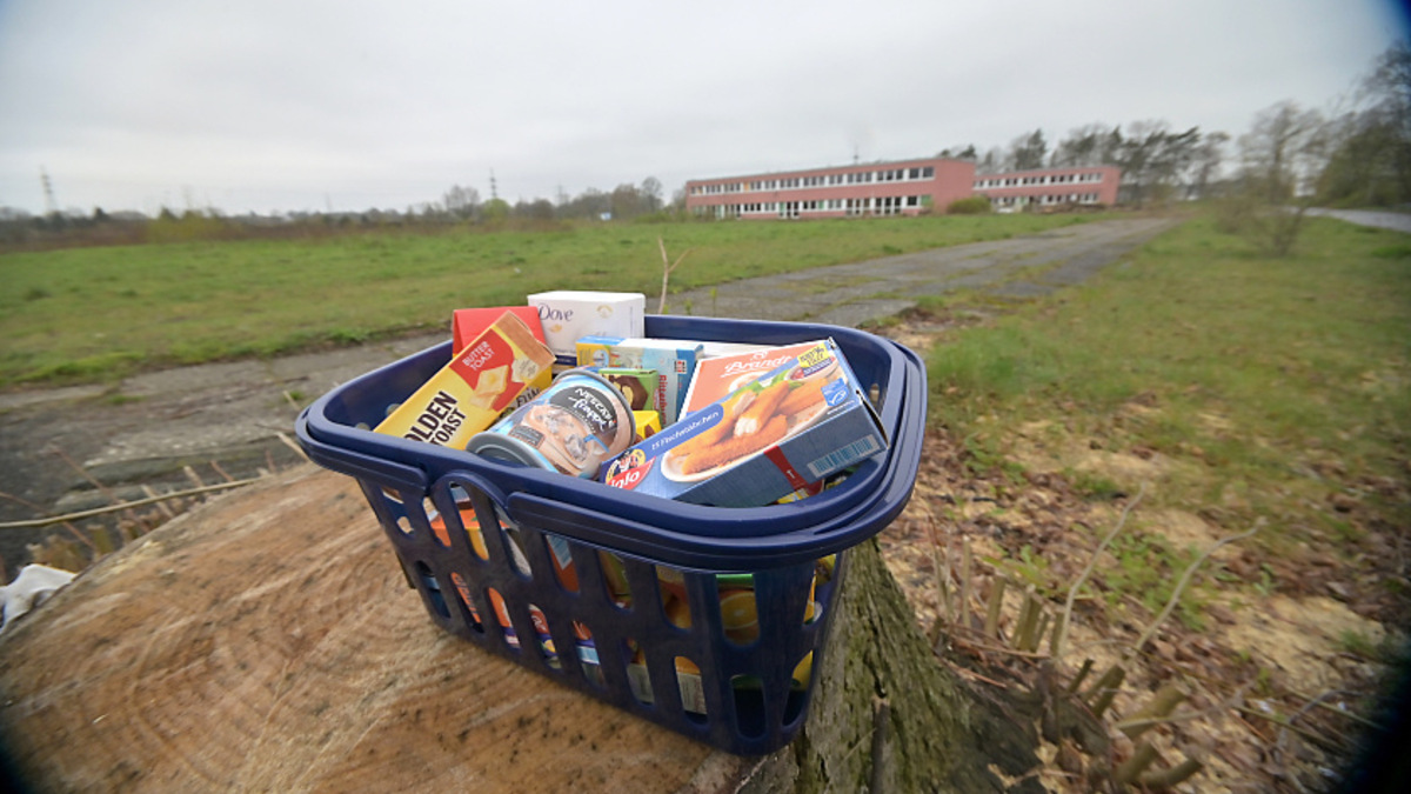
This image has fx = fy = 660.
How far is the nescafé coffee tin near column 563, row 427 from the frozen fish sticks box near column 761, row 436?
Approximately 3.5 inches
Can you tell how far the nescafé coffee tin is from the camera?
Approximately 10.5 inches
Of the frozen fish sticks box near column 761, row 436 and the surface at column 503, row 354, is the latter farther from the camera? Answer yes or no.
Yes
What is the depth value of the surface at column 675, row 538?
Approximately 7.1 inches
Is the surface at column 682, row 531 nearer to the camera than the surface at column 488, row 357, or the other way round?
The surface at column 682, row 531
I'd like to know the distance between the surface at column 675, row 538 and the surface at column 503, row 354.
Approximately 7.2 inches
